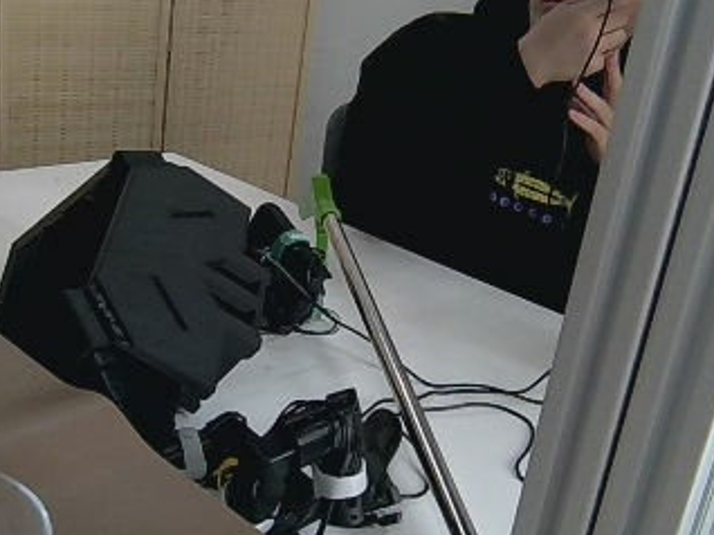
Which is further off, pixel 212,434 or pixel 21,473?
It would be pixel 212,434.
Work out whether pixel 200,30 or pixel 526,273 is the more distant one.
Pixel 200,30.
At what distance from the camera does pixel 189,122 appear? A rough figure will do.
Estimated at 8 feet.
How far apart are pixel 189,122 and pixel 21,473 in real space, point to point? A rough figure will do.
I get 6 feet.
How long would a straight line from pixel 212,434 to pixel 526,273 be? A rough figure will do.
I get 2 feet.
